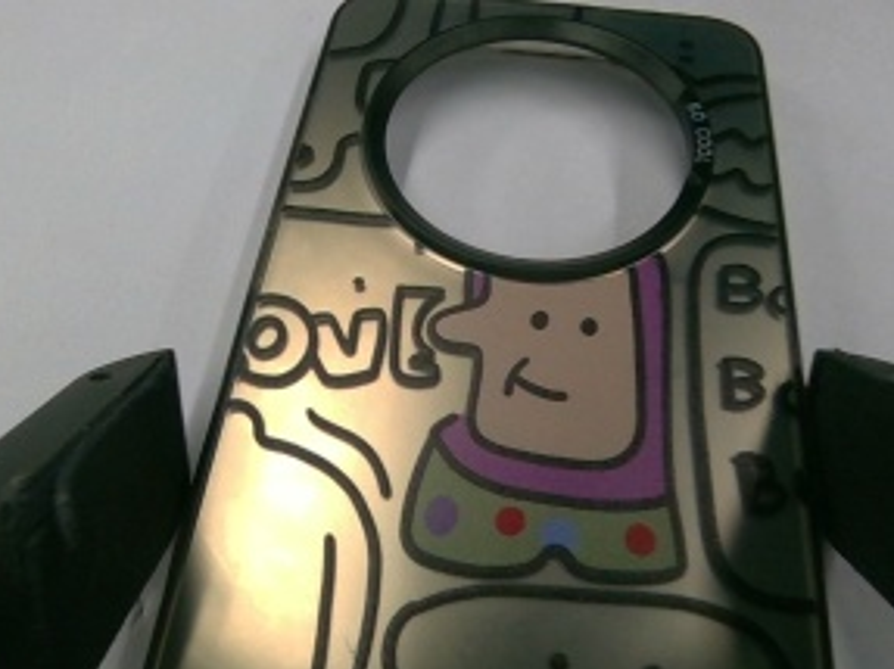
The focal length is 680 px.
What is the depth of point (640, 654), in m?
0.078
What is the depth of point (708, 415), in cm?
9.0
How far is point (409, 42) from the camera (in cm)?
12.2
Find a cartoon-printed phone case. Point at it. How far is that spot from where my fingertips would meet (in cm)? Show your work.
Where the fingertips would meet: at (477, 385), depth ≈ 11.2 cm
Cartoon-printed phone case: at (496, 561), depth ≈ 8.2 cm
Ahead = object depth − fingertip depth = 8.2 − 11.2 = -3.0 cm
Right of the fingertips ≈ 0.0 cm
Down from the fingertips ≈ 2.1 cm
Distance = √(ahead² + right² + down²) = √((-3.0)² + 0.0² + 2.1²) = 3.7 cm
